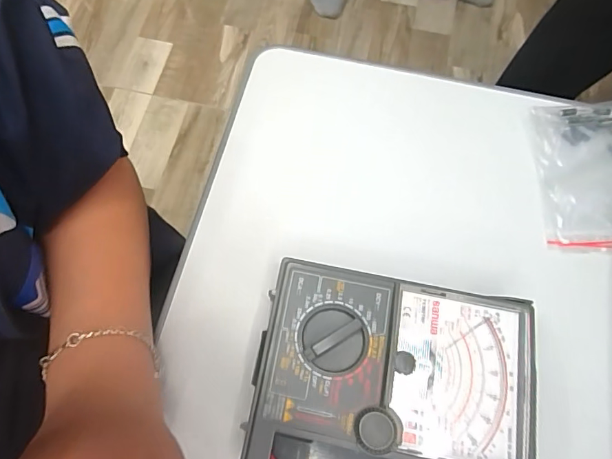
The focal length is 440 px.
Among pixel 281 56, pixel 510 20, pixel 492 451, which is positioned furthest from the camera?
pixel 510 20

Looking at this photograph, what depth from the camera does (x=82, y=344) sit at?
0.220m

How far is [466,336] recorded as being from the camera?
0.262m

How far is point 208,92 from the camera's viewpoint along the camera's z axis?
3.536 feet

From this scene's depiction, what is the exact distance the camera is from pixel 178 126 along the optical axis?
1.043m

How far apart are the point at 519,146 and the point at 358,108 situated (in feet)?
0.395

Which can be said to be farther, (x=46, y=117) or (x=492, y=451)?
(x=492, y=451)

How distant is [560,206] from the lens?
1.052 ft

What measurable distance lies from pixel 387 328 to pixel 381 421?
0.163 feet

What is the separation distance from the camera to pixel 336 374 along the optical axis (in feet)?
0.813

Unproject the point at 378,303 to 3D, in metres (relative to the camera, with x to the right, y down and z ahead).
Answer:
(0.041, 0.044, 0.263)

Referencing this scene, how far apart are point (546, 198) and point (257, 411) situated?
24.3 centimetres

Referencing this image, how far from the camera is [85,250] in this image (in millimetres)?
265

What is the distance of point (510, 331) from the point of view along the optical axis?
10.35 inches

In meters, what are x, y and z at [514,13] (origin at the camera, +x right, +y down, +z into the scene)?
(0.501, -0.525, 1.127)

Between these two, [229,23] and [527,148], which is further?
[229,23]

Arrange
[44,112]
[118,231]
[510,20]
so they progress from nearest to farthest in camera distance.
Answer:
1. [44,112]
2. [118,231]
3. [510,20]

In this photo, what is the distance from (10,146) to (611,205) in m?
0.373

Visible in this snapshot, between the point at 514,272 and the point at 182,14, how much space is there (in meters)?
1.185

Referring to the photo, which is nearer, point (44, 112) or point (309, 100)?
point (44, 112)

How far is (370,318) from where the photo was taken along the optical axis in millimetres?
259

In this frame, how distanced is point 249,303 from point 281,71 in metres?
0.193

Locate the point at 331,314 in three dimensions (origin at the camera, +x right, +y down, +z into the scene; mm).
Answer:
(14, 50, 259)
